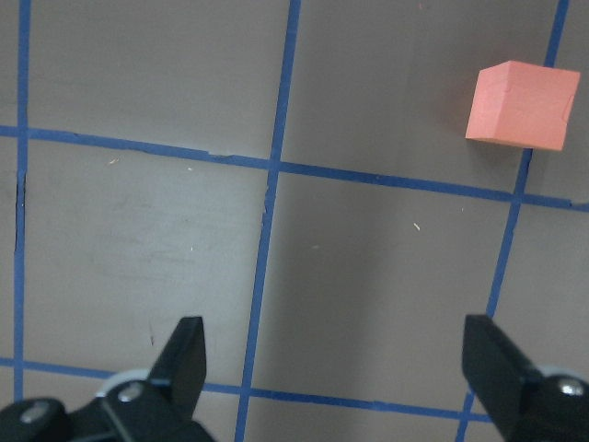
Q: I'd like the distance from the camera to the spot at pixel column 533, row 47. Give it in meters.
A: 0.408 m
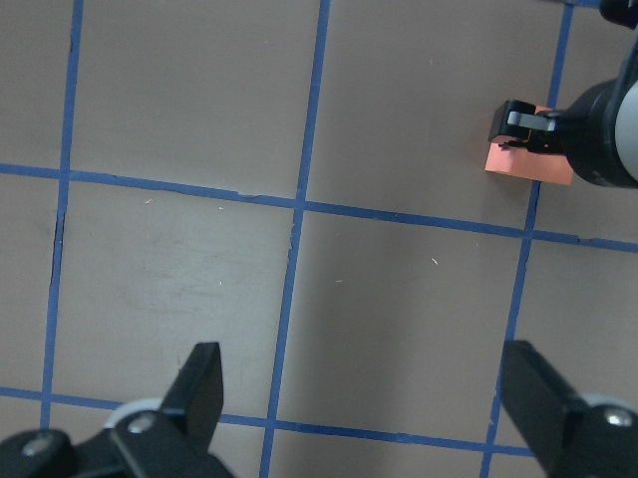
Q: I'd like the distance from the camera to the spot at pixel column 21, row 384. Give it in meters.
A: 0.487 m
